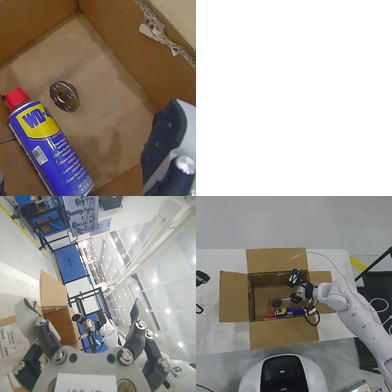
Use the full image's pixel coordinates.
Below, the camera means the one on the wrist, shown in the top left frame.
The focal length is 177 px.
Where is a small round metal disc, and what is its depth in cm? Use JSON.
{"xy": [63, 96], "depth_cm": 29.7}
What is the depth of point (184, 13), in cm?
15.0
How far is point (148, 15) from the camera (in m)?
0.166
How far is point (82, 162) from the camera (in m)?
0.304
